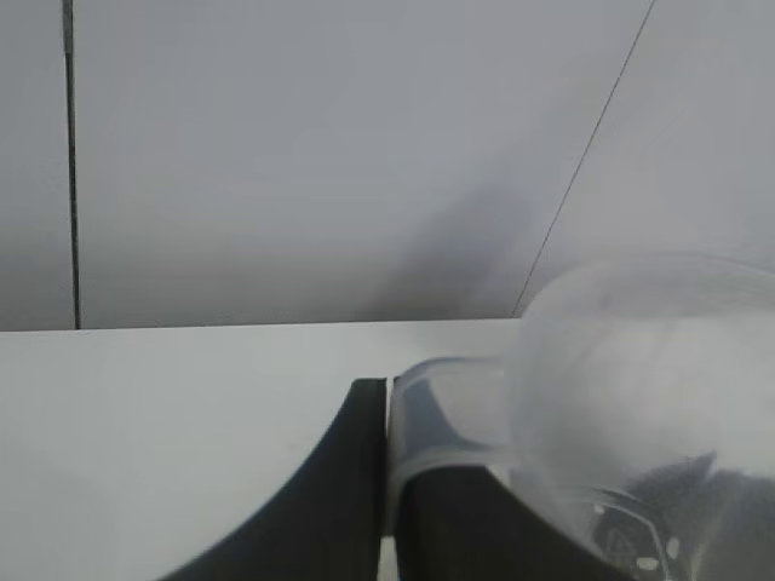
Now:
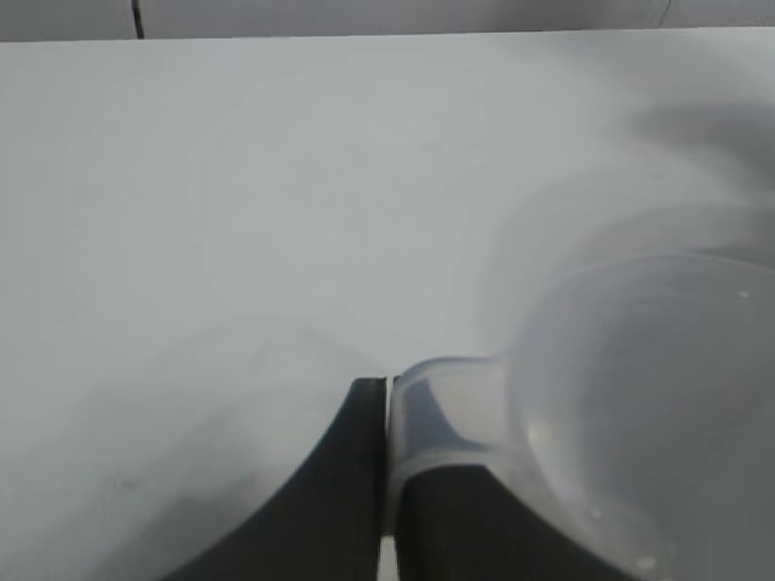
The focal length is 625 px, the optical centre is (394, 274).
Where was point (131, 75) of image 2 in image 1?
[48, 358]
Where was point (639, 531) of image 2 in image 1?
out of view
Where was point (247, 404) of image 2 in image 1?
out of view
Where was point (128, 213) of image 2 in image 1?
[14, 513]
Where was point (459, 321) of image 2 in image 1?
out of view
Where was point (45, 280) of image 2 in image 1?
out of view
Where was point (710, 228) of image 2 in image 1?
hidden
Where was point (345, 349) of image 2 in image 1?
out of view
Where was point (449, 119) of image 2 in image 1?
[310, 410]
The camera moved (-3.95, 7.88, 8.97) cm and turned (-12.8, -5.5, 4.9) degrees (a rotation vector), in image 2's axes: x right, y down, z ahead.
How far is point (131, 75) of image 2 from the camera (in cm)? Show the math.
Same point in image 1: (48, 358)
Lens distortion: small
Without the rotation = (48, 358) rotated by (12.8, 5.5, -4.9) degrees = (128, 242)
Parallax in y = 242 - 75 = 167 px
Pixels from centre = 242 - 274 = -32 px
Depth = (focal length × move down - pixels from centre × move ahead) / parallax = (625 × 7.88 - (-32) × 8.97) / 167 = (4925 - (-287.04)) / 167 = 5212.04 / 167 = 31.2 cm
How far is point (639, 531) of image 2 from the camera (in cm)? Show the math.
Same point in image 1: out of view, so can't triangulate
Estimated depth ≈ 17.8 cm
